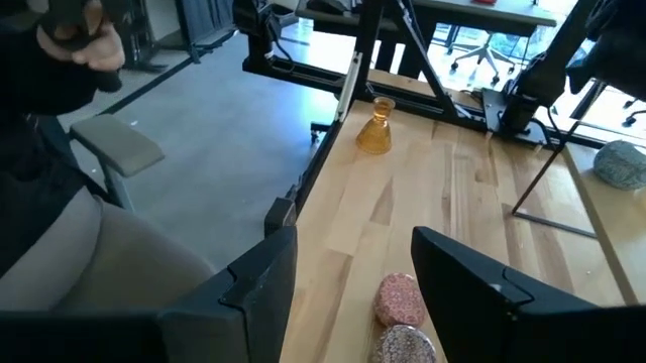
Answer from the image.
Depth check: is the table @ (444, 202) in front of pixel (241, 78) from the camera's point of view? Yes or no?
Yes
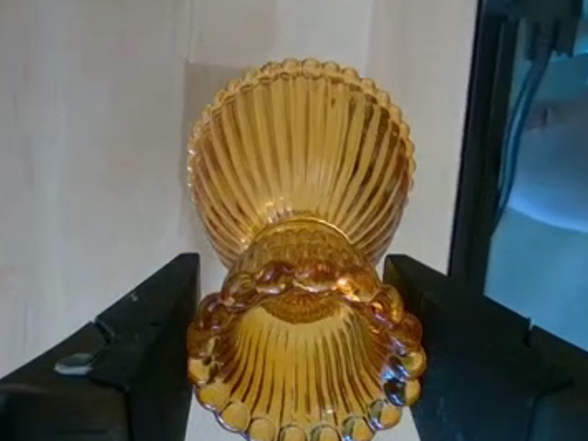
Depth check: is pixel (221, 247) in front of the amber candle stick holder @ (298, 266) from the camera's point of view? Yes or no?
No
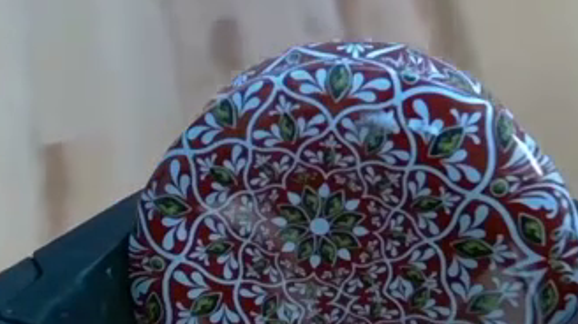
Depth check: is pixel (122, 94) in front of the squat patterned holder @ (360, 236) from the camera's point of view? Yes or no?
No
